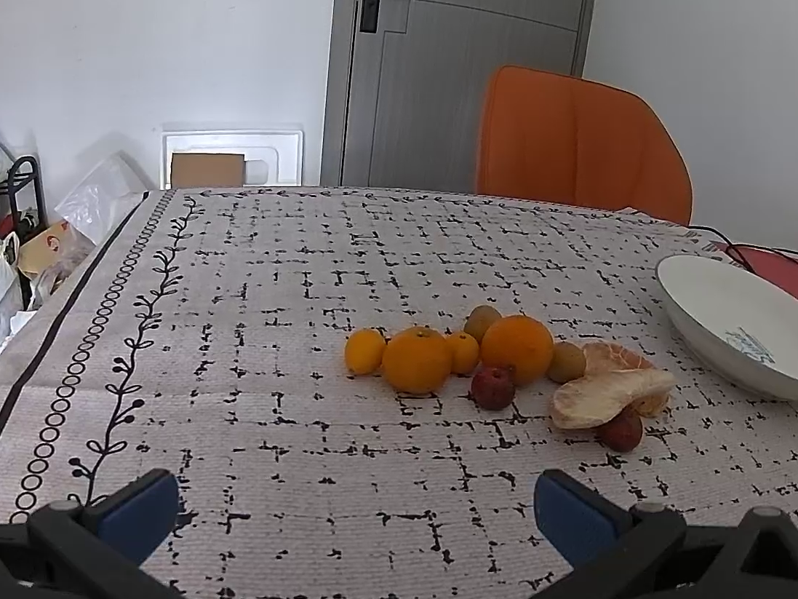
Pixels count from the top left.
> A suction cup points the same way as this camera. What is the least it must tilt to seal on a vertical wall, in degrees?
29 degrees
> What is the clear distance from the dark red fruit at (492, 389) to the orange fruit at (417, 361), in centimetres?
1.3 cm
